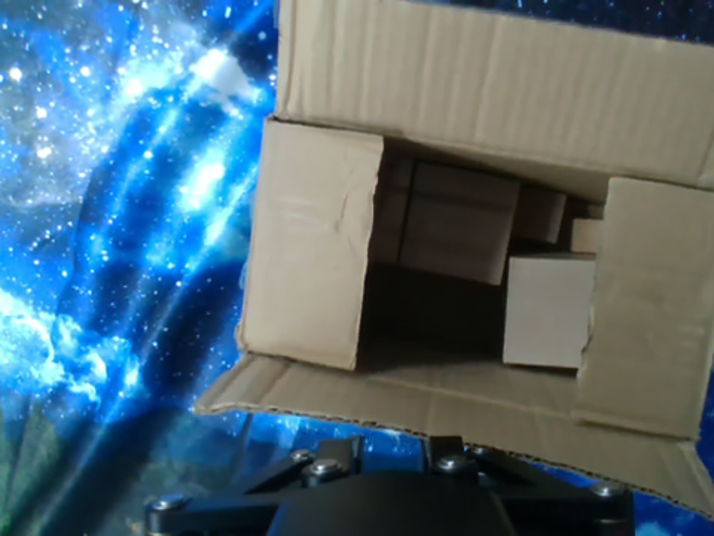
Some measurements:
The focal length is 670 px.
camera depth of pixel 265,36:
44 cm
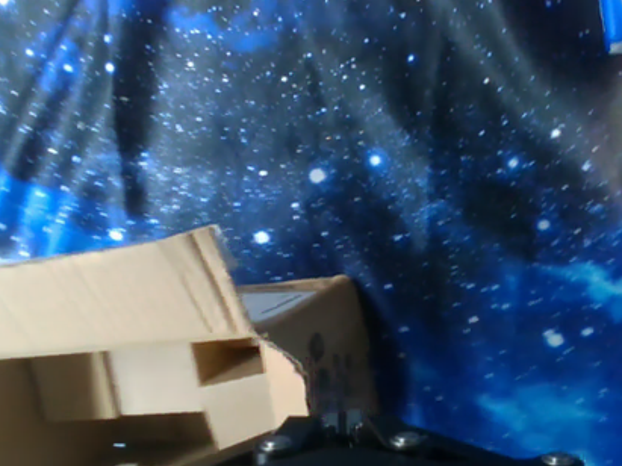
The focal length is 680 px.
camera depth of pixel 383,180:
41 cm
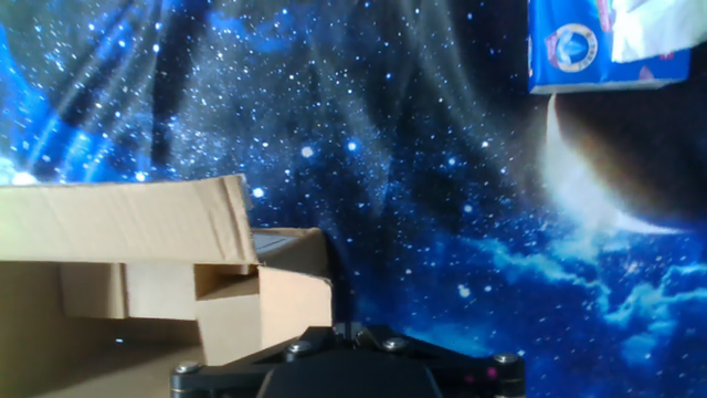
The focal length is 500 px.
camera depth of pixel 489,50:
38 cm
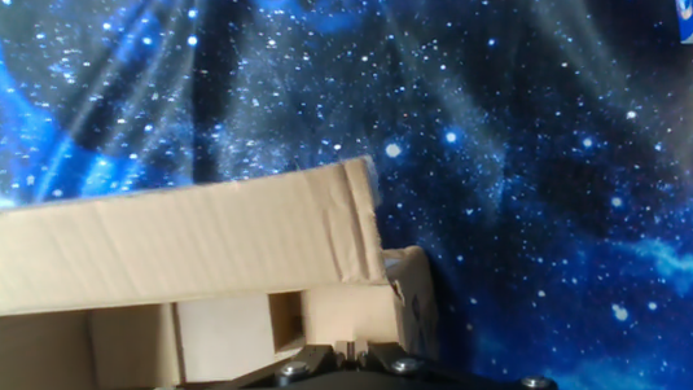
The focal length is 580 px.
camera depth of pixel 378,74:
38 cm
